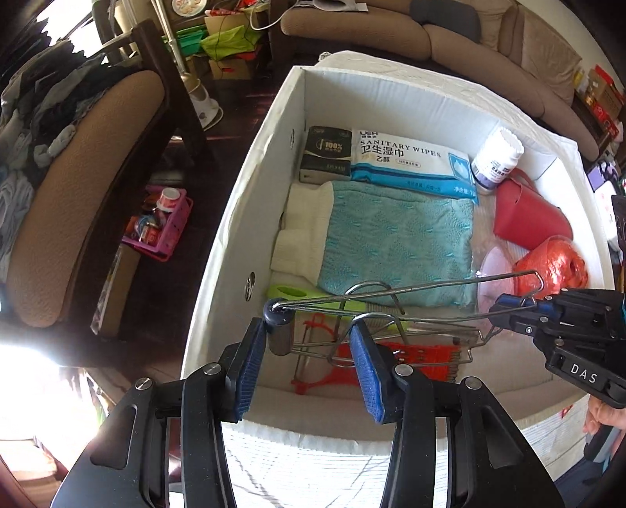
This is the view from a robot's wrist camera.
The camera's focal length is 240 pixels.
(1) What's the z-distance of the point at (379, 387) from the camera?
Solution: About 7.3 centimeters
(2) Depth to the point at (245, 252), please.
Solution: About 14.7 centimeters
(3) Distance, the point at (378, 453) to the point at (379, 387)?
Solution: About 4.9 centimeters
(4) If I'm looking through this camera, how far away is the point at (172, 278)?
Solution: About 64.9 centimeters
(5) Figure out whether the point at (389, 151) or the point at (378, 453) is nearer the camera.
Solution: The point at (378, 453)
